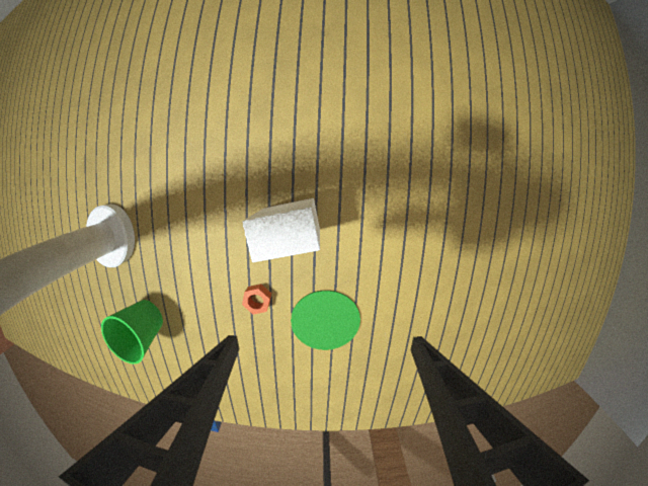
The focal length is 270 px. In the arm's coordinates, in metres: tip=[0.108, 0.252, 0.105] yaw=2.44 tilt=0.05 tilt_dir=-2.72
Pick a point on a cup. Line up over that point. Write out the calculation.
Cup: pixel (142, 325)
Where the gripper would land: (321, 245)
Error right in the image ≈ -0.234 m
Error up in the image ≈ -0.095 m
Image right, in the arm's axes = (cos(yaw), sin(yaw)) = (cos(2.44), sin(2.44)) = (-0.764, 0.645)
Image up, in the arm's axes = (-sin(yaw), cos(yaw)) = (-0.645, -0.764)
Move = error right · image right + error up · image up = -0.234 · (-0.764, 0.645) + (-0.095) · (-0.645, -0.764) = (0.240, -0.078) m
New position = tip + move = (0.108, 0.252) + (0.240, -0.078) = (0.348, 0.174) m
Length of the move = √(0.240² + (-0.078)²) = 0.252 m
Lined up already (within 0.02 m)? 0.252 ≥ 0.02, so no
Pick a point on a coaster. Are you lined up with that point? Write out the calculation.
Coaster: pixel (325, 320)
Where the gripper would land: (321, 245)
Error right in the image ≈ 0.005 m
Error up in the image ≈ -0.099 m
Image right, in the arm's axes = (cos(yaw), sin(yaw)) = (cos(2.44), sin(2.44)) = (-0.764, 0.645)
Image up, in the arm's axes = (-sin(yaw), cos(yaw)) = (-0.645, -0.764)
Move = error right · image right + error up · image up = 0.005 · (-0.764, 0.645) + (-0.099) · (-0.645, -0.764) = (0.060, 0.079) m
New position = tip + move = (0.108, 0.252) + (0.060, 0.079) = (0.168, 0.331) m
Length of the move = √(0.060² + 0.079²) = 0.099 m
Lined up (within 0.02 m)? 0.099 ≥ 0.02, so no
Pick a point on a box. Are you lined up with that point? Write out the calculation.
Box: pixel (282, 230)
Where the gripper would land: (321, 245)
Error right in the image ≈ -0.033 m
Error up in the image ≈ 0.036 m
Image right, in the arm's axes = (cos(yaw), sin(yaw)) = (cos(2.44), sin(2.44)) = (-0.764, 0.645)
Image up, in the arm's axes = (-sin(yaw), cos(yaw)) = (-0.645, -0.764)
Move = error right · image right + error up · image up = -0.033 · (-0.764, 0.645) + 0.036 · (-0.645, -0.764) = (0.002, -0.049) m
New position = tip + move = (0.108, 0.252) + (0.002, -0.049) = (0.110, 0.203) m
Length of the move = √(0.002² + (-0.049)²) = 0.049 m
Lined up (within 0.02 m)? 0.049 ≥ 0.02, so no
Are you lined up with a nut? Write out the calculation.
Nut: pixel (254, 305)
Where the gripper would land: (321, 245)
Error right in the image ≈ -0.085 m
Error up in the image ≈ -0.077 m
Image right, in the arm's axes = (cos(yaw), sin(yaw)) = (cos(2.44), sin(2.44)) = (-0.764, 0.645)
Image up, in the arm's axes = (-sin(yaw), cos(yaw)) = (-0.645, -0.764)
Move = error right · image right + error up · image up = -0.085 · (-0.764, 0.645) + (-0.077) · (-0.645, -0.764) = (0.115, 0.004) m
New position = tip + move = (0.108, 0.252) + (0.115, 0.004) = (0.223, 0.256) m
Length of the move = √(0.115² + 0.004²) = 0.115 m
Lined up (within 0.02 m)? 0.115 ≥ 0.02, so no
